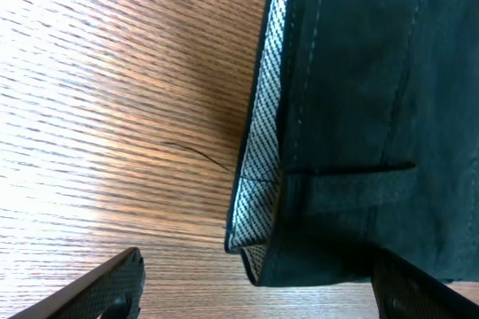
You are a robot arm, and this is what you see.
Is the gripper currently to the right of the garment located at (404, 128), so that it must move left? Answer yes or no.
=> No
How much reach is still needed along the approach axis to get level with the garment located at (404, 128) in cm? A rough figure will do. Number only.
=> 4
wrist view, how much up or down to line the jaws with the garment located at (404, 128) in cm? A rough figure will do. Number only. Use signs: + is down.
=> -3
